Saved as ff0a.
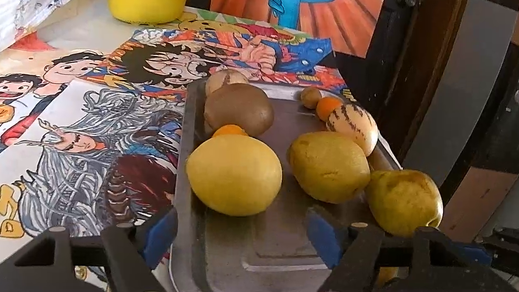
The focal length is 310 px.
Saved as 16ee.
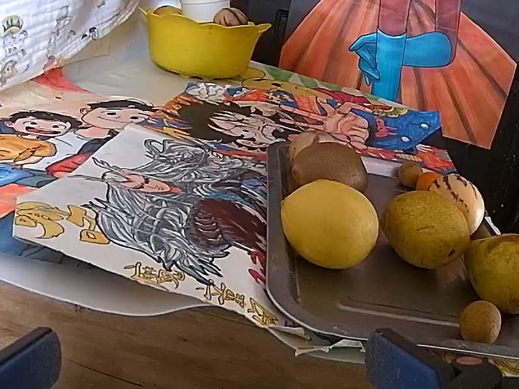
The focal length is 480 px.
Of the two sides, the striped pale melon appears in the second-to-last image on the right.
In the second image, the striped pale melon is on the right.
